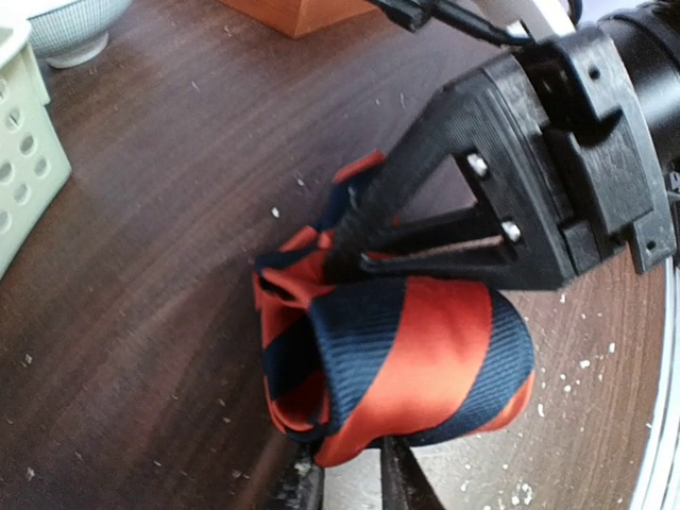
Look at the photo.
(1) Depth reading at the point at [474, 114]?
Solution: roughly 7.7 centimetres
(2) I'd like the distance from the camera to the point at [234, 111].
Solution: roughly 17.7 centimetres
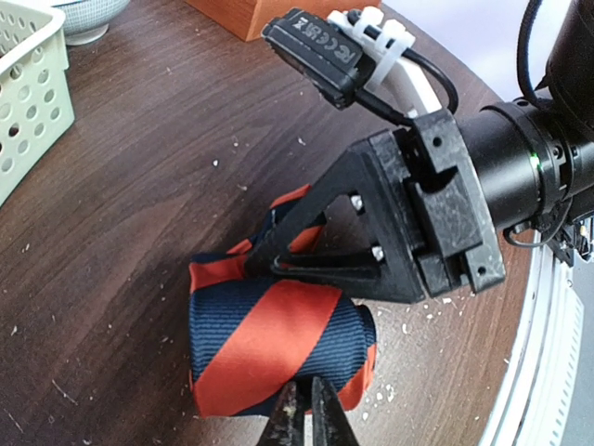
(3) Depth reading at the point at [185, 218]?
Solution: roughly 17.1 centimetres
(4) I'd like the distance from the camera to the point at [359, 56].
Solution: roughly 11.6 centimetres
